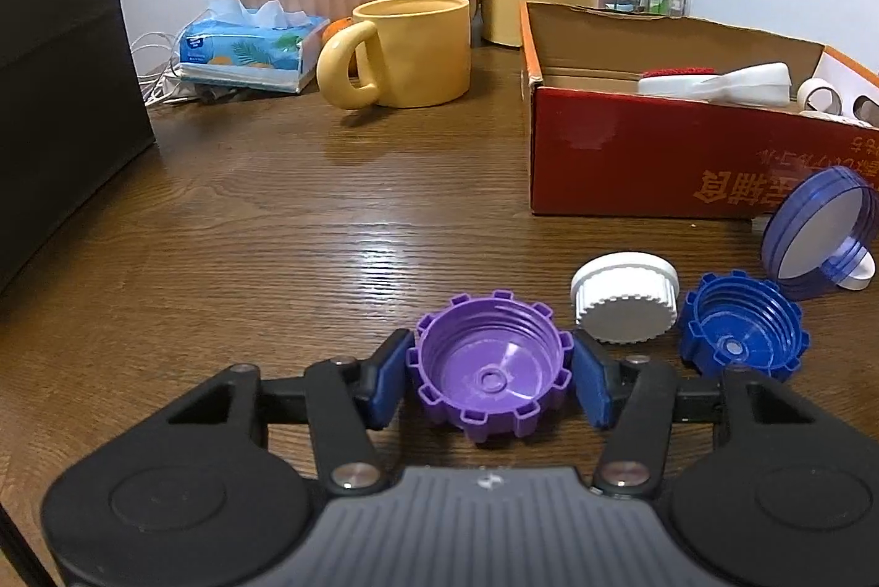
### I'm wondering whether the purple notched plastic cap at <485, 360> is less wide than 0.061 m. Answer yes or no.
yes

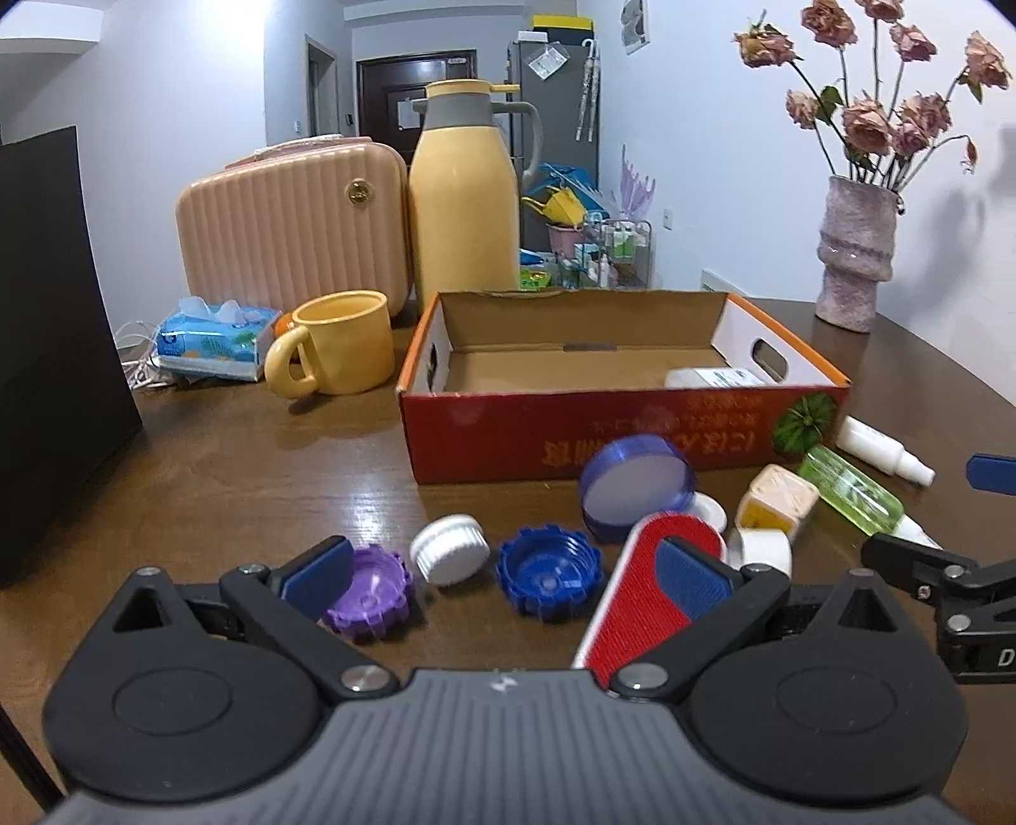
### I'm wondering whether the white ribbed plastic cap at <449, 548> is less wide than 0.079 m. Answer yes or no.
yes

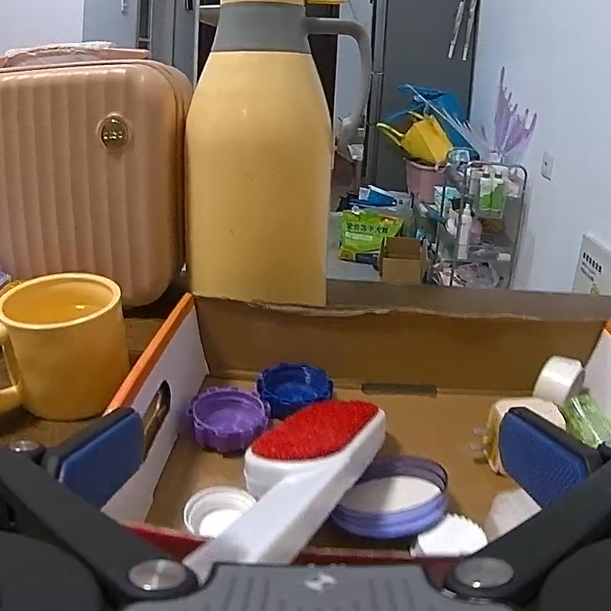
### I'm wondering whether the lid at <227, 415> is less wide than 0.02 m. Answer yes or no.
no

